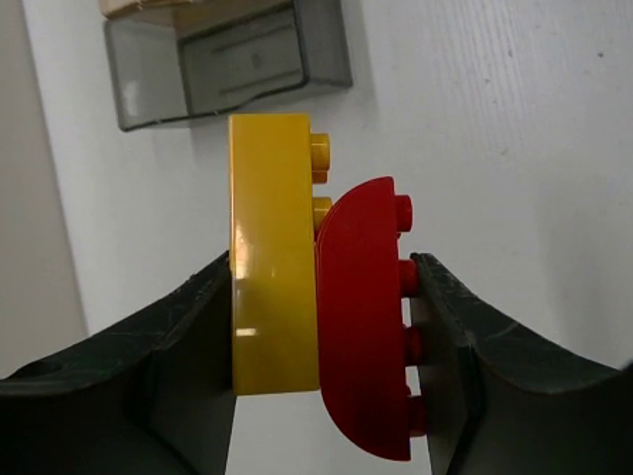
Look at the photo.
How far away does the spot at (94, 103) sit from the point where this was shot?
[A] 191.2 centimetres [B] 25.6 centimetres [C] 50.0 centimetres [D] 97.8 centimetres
C
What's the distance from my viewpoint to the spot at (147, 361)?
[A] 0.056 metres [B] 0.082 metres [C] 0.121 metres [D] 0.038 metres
B
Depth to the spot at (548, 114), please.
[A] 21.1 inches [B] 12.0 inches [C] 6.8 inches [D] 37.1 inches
B
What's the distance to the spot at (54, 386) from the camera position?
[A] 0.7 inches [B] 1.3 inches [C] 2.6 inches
C
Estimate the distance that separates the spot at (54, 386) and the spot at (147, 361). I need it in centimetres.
1.6 centimetres
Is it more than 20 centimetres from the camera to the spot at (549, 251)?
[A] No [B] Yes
B
